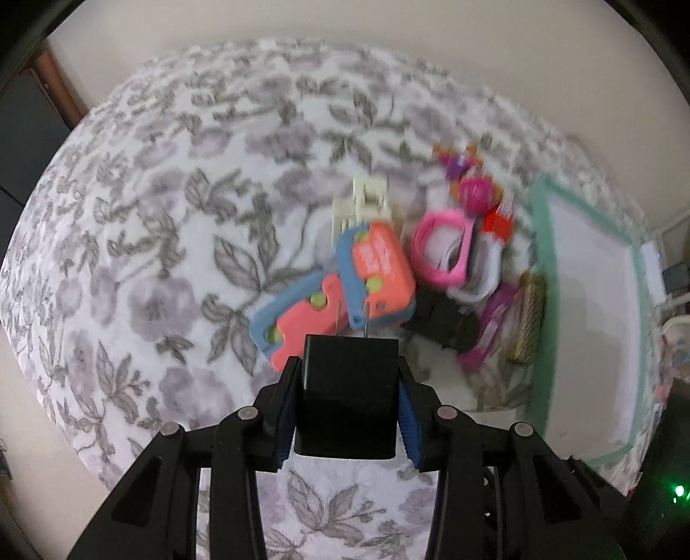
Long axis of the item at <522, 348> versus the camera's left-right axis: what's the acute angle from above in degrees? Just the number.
73
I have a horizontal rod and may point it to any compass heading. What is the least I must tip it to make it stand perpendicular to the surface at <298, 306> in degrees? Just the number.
85
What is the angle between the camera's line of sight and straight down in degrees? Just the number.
16
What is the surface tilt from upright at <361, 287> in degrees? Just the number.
66
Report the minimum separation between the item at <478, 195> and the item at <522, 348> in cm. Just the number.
6.2
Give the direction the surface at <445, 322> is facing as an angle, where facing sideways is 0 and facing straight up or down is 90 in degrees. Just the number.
87
